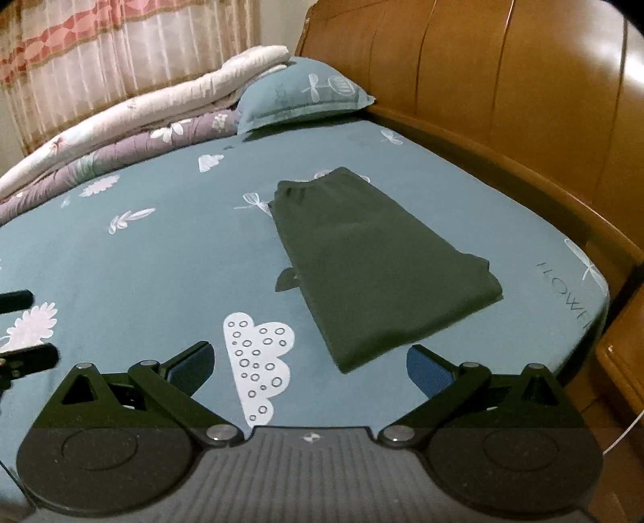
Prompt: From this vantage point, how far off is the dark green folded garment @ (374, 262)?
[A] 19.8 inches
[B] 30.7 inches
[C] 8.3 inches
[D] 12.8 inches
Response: [D]

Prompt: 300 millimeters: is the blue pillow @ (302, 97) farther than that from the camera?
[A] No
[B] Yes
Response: [B]

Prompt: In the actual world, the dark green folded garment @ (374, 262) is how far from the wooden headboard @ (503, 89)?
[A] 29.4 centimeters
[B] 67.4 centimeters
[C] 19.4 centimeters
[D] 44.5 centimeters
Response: [D]

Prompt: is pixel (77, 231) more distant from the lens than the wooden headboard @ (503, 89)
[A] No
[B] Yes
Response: [B]

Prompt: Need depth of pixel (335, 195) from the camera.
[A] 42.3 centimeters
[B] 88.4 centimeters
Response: [A]

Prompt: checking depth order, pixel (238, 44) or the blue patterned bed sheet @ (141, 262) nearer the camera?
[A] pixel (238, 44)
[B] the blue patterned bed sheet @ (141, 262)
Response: [B]

